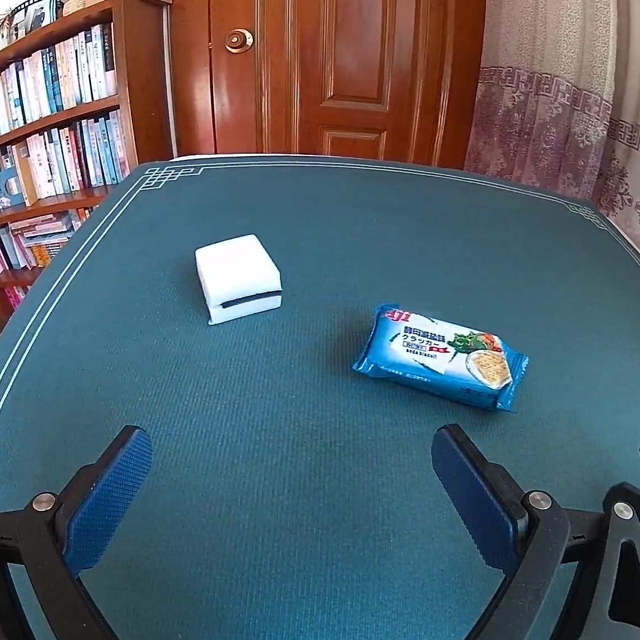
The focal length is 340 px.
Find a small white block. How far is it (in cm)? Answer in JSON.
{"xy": [237, 274], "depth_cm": 20.5}
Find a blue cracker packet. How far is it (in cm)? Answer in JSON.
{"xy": [465, 365], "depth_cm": 16.5}
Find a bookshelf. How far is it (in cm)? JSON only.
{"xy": [141, 50], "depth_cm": 55.3}
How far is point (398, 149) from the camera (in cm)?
85.3
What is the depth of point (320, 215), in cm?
31.2
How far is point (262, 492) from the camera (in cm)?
14.2
